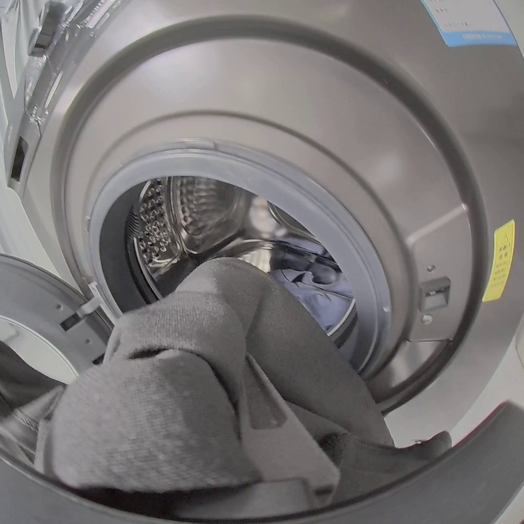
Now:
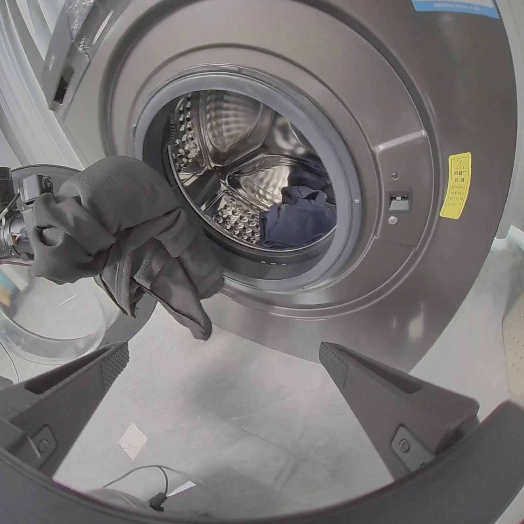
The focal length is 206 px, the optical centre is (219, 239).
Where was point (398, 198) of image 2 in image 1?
[432, 294]
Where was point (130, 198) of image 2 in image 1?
moved
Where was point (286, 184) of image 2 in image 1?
[268, 268]
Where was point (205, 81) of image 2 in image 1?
[171, 164]
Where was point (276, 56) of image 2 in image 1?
[267, 124]
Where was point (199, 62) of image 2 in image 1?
[163, 137]
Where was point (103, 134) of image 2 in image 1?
[58, 222]
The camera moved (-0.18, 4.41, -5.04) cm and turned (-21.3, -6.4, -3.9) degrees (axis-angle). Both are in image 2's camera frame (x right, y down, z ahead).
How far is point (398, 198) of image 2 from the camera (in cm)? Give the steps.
In image 1: (432, 294)
Lens distortion: too large to triangulate
Depth by eye ≈ 13.6 cm
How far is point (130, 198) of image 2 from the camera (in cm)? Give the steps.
In image 1: it moved, so can't triangulate
Depth by eye ≈ 17.9 cm
